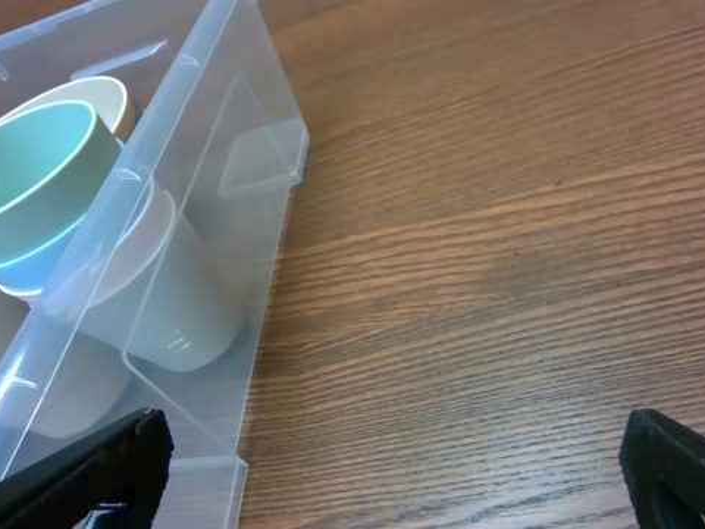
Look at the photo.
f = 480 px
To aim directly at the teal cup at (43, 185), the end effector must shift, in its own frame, up.
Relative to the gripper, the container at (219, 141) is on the left.
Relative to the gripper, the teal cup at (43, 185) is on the left.
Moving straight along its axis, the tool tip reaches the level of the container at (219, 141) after 171 mm.
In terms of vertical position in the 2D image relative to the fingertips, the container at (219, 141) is further up.
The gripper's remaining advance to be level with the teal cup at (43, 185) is 83 mm.
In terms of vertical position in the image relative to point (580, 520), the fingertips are further up.
